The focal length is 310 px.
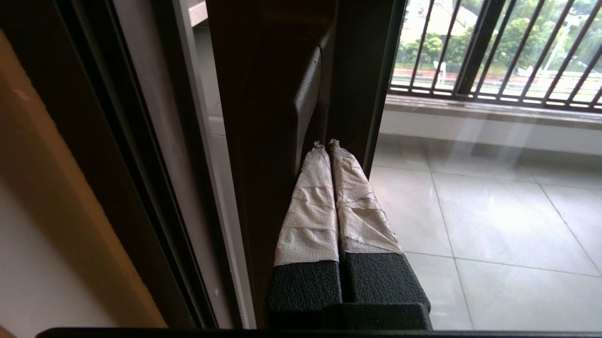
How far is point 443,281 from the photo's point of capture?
1476 mm

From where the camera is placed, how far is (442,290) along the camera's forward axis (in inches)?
56.74

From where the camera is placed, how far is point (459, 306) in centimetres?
137.6

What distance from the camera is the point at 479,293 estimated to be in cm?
142.7

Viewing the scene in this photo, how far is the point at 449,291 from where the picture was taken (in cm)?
143.7
